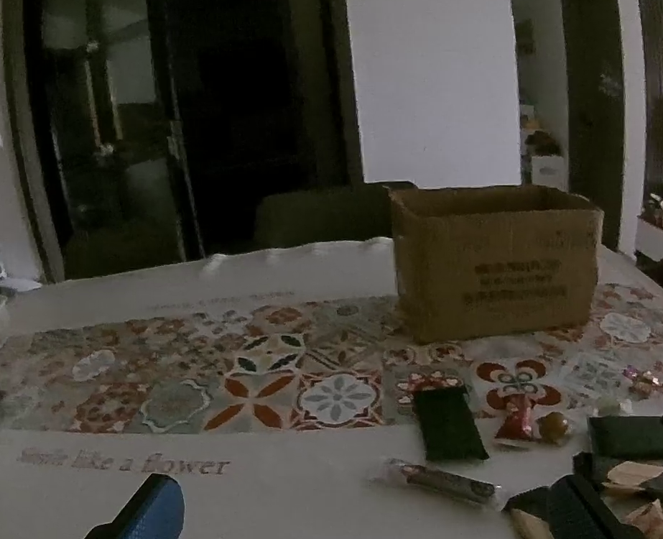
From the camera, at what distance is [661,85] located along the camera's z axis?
193.7 centimetres

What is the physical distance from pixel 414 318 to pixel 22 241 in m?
2.071

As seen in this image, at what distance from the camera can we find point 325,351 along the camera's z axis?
0.509m

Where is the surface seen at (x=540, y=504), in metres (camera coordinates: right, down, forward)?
(0.146, 0.159, 0.250)

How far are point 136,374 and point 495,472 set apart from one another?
44.1cm

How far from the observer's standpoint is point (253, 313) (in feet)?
2.088

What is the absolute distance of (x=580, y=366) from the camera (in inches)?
16.03

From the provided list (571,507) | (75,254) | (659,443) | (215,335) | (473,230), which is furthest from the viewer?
(75,254)

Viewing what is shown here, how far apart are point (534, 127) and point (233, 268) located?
3.749 m

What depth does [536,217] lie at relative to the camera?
433mm

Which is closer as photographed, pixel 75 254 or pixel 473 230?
pixel 473 230

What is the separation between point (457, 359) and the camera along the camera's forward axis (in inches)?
17.82

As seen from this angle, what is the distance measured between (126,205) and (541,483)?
1.967 metres

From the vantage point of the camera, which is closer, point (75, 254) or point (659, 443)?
point (659, 443)

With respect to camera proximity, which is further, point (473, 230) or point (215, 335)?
point (215, 335)

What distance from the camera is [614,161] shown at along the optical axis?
255.1cm

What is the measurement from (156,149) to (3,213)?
880 millimetres

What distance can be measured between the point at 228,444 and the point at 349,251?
0.538 m

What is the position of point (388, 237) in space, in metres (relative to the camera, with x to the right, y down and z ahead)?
(0.121, -0.069, 0.935)

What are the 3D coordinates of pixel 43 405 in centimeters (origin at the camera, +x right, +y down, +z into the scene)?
(-38.5, 15.7, 47.3)

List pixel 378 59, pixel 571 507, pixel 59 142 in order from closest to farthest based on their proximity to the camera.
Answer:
pixel 571 507 → pixel 378 59 → pixel 59 142

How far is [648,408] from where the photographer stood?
1.064ft

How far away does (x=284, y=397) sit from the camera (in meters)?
0.431
